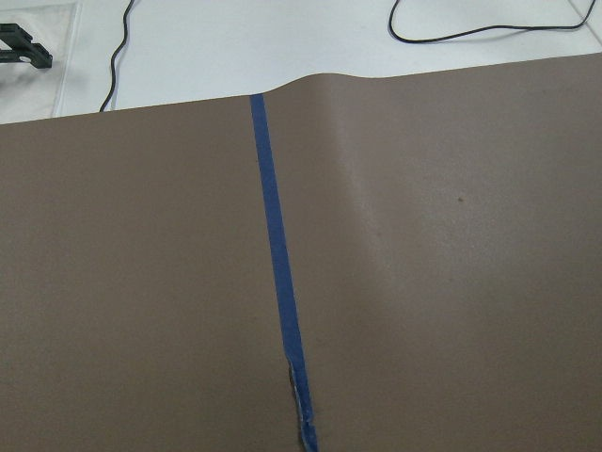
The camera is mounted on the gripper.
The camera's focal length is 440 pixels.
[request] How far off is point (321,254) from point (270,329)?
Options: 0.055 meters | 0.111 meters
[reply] 0.055 meters
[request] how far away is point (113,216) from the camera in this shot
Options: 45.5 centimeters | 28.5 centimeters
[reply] 28.5 centimeters
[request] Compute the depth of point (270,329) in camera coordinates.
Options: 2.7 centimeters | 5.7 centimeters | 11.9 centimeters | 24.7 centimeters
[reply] 24.7 centimeters
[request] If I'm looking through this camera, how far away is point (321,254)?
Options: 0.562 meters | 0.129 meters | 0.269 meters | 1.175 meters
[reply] 0.269 meters
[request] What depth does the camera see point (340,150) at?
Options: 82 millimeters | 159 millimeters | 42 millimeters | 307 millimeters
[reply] 307 millimeters
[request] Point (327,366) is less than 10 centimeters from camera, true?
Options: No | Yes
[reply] No
